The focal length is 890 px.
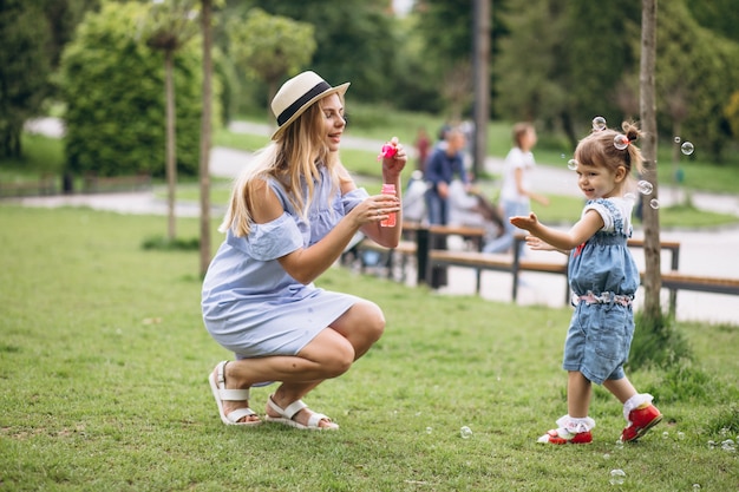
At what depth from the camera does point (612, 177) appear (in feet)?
14.1

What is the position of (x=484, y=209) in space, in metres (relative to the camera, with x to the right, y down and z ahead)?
(1.69, -0.54, 13.05)

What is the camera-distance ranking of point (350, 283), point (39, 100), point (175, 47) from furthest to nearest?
point (39, 100) > point (175, 47) > point (350, 283)

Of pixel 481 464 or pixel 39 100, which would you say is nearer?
pixel 481 464

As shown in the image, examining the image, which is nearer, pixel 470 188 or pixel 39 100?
pixel 470 188

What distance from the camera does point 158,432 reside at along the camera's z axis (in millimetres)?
4344

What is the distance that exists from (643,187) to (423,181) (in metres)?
9.56

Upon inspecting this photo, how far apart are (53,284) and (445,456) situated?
6.22m

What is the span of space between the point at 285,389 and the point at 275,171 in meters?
1.13

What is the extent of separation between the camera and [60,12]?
29766mm

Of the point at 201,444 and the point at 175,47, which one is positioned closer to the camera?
the point at 201,444

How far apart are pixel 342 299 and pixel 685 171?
25.7 meters

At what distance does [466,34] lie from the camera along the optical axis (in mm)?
45969

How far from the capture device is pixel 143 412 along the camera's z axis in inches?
185

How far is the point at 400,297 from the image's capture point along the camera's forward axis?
9.13 m

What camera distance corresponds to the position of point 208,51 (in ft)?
30.9

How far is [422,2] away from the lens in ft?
163

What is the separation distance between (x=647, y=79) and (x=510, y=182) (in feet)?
17.9

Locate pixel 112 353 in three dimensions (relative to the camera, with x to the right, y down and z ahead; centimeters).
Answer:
(-178, 74, 616)

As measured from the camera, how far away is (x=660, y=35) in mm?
29422

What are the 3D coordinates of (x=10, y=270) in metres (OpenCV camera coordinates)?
(-4.05, 0.28, 10.01)

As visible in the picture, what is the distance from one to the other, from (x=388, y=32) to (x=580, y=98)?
17578mm

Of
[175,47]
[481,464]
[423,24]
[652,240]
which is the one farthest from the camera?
[423,24]
